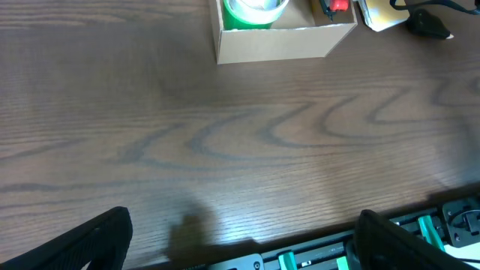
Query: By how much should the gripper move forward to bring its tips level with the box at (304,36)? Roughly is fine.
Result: Close to 29 cm.
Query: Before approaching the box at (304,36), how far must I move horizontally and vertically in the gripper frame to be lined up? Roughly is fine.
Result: It's 9 cm right and 5 cm up.
